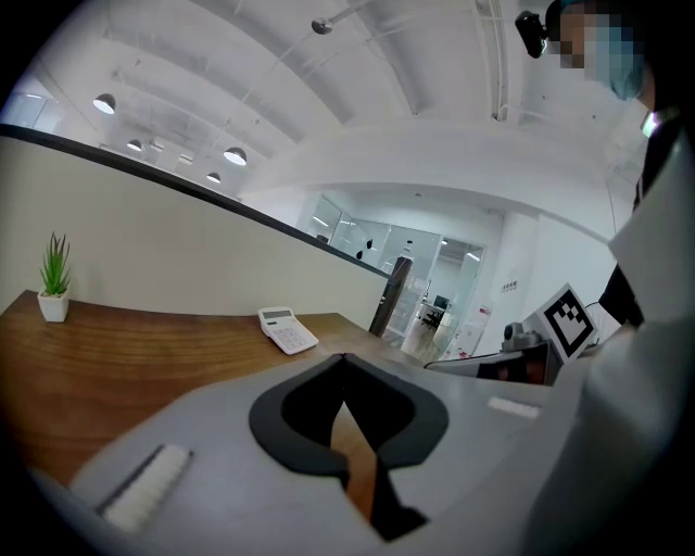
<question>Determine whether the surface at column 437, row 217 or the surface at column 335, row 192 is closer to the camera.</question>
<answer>The surface at column 437, row 217</answer>
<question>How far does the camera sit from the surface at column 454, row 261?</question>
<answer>Roughly 12.3ft</answer>
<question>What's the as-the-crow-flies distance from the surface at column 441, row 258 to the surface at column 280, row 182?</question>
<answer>Roughly 14.8ft</answer>
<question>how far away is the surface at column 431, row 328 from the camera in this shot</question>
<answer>Roughly 13.7ft</answer>
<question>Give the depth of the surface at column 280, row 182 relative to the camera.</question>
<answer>Roughly 11.6ft</answer>
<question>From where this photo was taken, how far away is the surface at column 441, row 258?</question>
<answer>Roughly 12.9ft</answer>
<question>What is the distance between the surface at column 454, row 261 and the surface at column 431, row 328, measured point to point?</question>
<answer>Roughly 6.4ft</answer>
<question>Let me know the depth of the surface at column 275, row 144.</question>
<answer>Roughly 11.1ft</answer>
